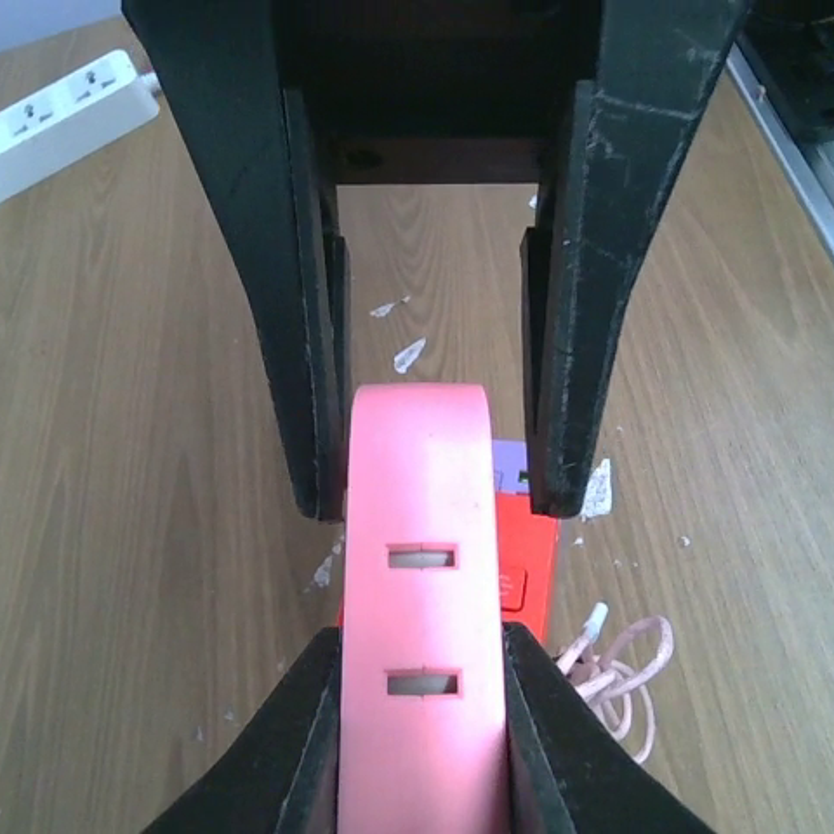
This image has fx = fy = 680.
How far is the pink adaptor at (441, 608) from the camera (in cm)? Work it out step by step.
True size ≈ 1.6 cm
Edges: (344, 608), (499, 608)
Size in pixels = 499 - 344 = 155 px
Depth = focal length × true size / size in pixels = 680 × 1.6 / 155 = 7.0 cm
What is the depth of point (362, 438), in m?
0.081
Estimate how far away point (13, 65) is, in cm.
57.9
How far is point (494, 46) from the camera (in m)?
0.105
